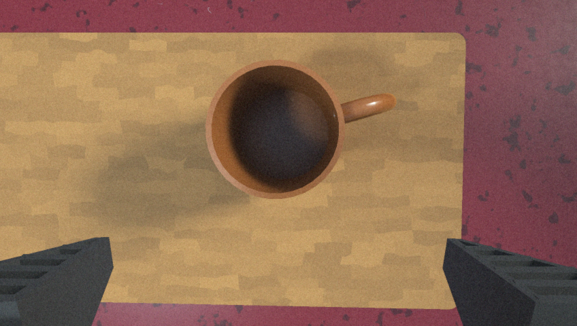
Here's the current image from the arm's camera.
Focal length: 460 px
depth of the mug @ (281,128)
Measure in millimeters.
around 332 millimetres

Check whether the distance from the camera to the spot at (418,202) exceeds 600 millimetres.
no

what is distance between the mug @ (281,128) and the spot at (250,300)
Measure in millimeters.
around 131 millimetres

From this vantage point, how far off is the spot at (90,216)? Measure in millimeters.
around 343 millimetres

How far is the spot at (19,153) away from the spot at (485,75)? Measure in millimeters.
around 351 millimetres

The spot at (73,149) is how far from the spot at (550,28)? Measure in millimeters.
around 362 millimetres

At what distance from the camera does the spot at (73,149) appear? Measure in millimeters.
around 342 millimetres

